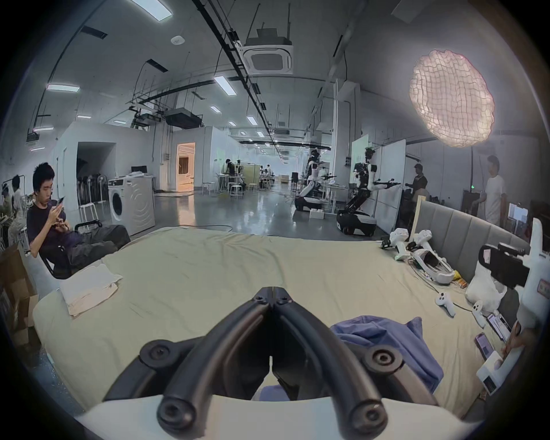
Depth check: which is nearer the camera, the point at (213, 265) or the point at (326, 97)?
point at (213, 265)
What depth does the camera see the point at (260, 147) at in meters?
6.76
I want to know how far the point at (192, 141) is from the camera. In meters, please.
6.00
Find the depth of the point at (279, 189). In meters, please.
6.62
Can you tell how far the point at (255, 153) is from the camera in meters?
6.83
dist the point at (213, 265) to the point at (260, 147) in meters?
7.02
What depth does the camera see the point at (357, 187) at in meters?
2.60
